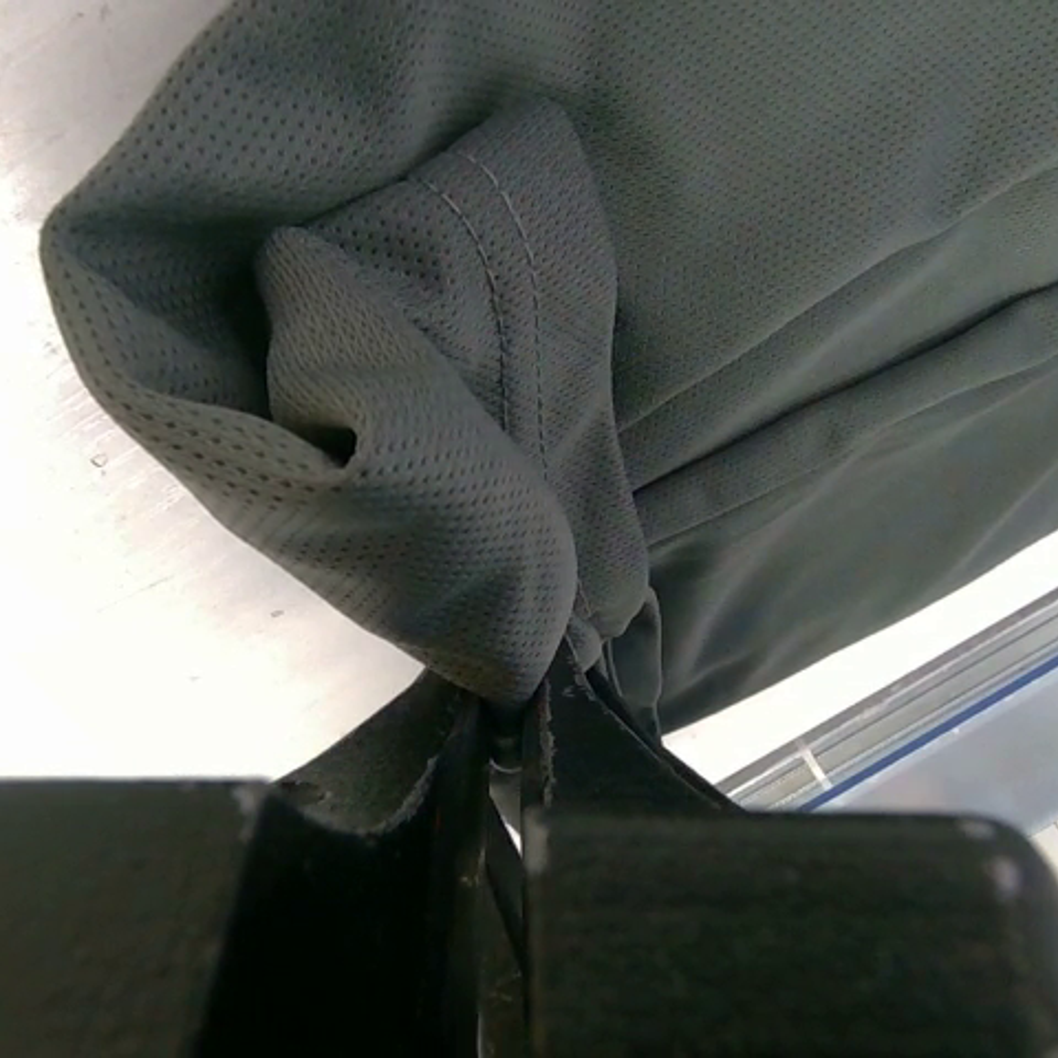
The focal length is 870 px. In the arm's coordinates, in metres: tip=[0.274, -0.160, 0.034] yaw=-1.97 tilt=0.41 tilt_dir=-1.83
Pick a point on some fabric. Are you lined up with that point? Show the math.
Fabric: pixel (671, 340)
Spot straight below the gripper: (470, 537)
Offset right in the image ≈ 0.035 m
Offset up in the image ≈ 0.041 m
Image right, in the arm's axes = (cos(yaw), sin(yaw)) = (cos(-1.97), sin(-1.97)) = (-0.389, -0.921)
Image up, in the arm's axes = (-sin(yaw), cos(yaw)) = (0.921, -0.389)
Move = offset right · image right + offset up · image up = 0.035 · (-0.389, -0.921) + 0.041 · (0.921, -0.389) = (0.024, -0.048) m
New position = tip + move = (0.274, -0.160) + (0.024, -0.048) = (0.298, -0.208) m
Distance to move = √(0.024² + (-0.048)²) = 0.054 m
Lined up (within 0.02 m)? 0.054 ≥ 0.02, so no
